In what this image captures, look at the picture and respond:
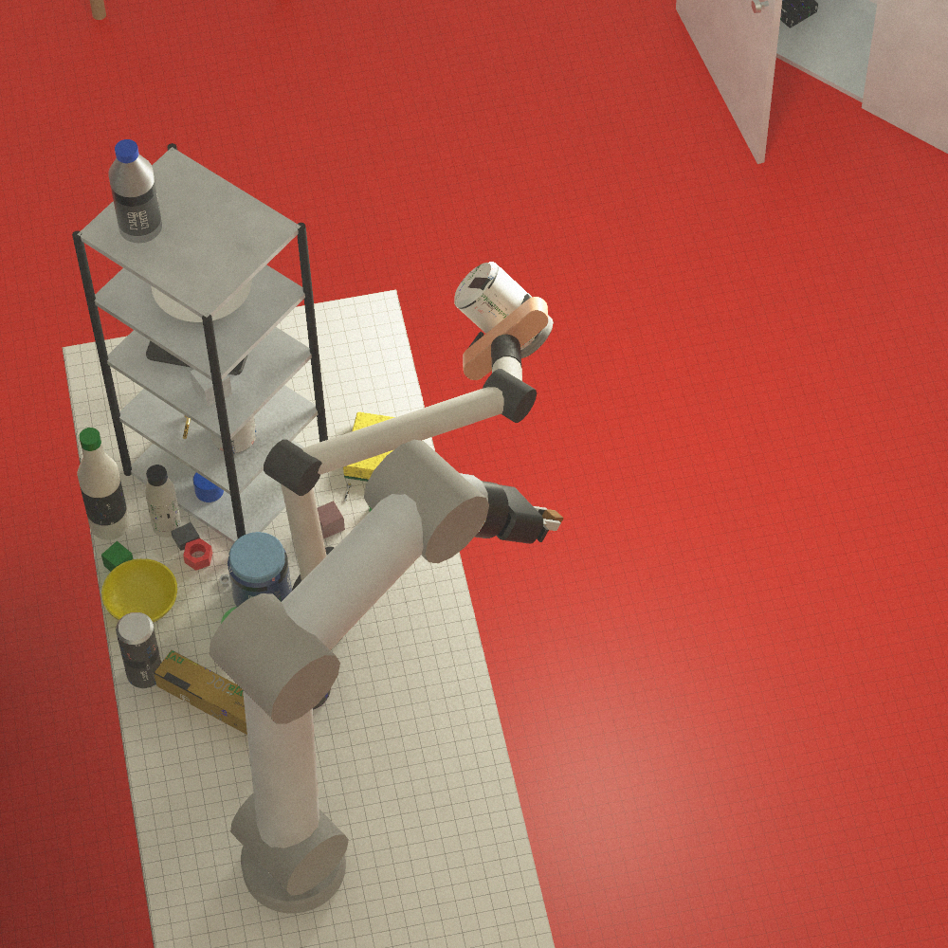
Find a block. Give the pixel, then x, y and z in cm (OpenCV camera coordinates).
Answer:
[330, 519], at (-21.4, 6.8, 408.8)

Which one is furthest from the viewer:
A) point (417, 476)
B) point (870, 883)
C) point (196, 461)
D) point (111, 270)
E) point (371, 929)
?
point (111, 270)

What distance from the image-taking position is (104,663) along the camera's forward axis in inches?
188.20

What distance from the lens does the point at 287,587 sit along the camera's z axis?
13.158 feet

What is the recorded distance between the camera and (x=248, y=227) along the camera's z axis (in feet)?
12.164

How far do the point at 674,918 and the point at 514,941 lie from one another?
0.805 meters

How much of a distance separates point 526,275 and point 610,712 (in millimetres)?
958

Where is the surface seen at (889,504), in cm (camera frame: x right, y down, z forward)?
(74.7, 5.5, 493.8)

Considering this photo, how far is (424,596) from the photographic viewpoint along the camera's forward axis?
4.052m

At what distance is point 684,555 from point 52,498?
114.5 centimetres

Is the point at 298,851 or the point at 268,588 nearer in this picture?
the point at 298,851

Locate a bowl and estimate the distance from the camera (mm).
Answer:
(139, 589), 4062 mm

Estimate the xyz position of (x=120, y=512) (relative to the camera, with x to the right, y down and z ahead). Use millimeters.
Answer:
(-524, 57, 4076)

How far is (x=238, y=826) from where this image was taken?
12.180ft

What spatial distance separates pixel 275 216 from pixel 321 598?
0.616 meters

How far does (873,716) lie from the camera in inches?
185.00

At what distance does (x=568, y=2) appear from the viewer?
5633 millimetres

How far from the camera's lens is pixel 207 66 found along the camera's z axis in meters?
5.549

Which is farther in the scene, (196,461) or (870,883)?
(870,883)
